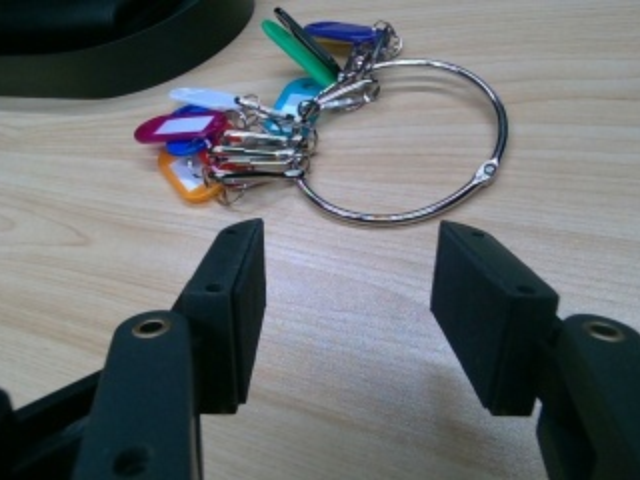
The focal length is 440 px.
Which is further into the scene, the spot at (185, 333) or the spot at (139, 215)? spot at (139, 215)
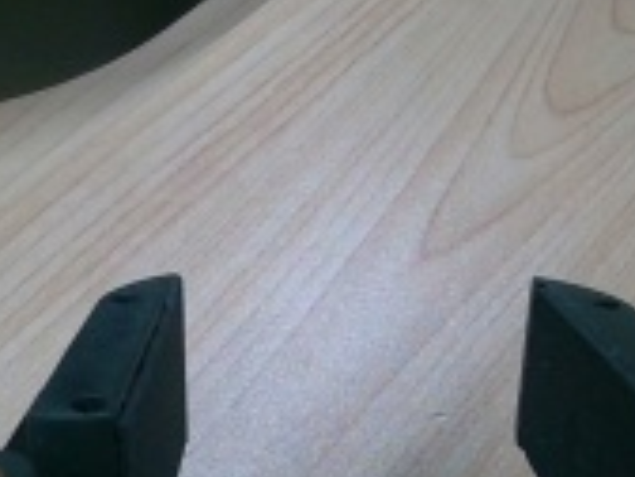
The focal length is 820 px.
Which is further into the scene, the spot at (629, 51) or the spot at (308, 312)? spot at (629, 51)
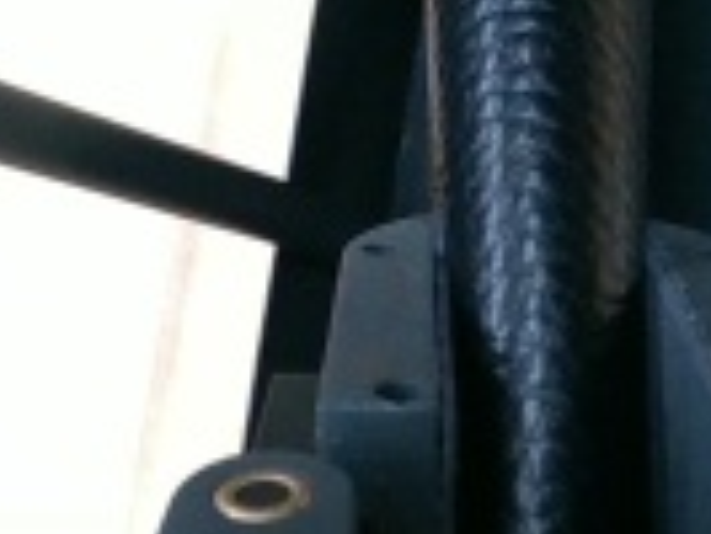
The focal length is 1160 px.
Which is further into the scene, the spot at (681, 61) or the spot at (499, 456)? spot at (681, 61)
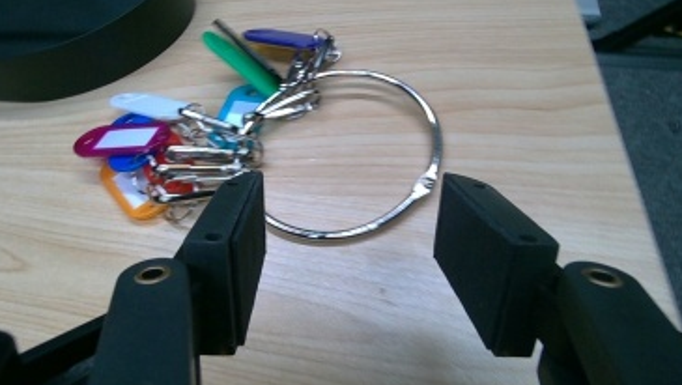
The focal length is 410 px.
Which is further into the scene, the spot at (195, 32) or the spot at (634, 256)? spot at (195, 32)
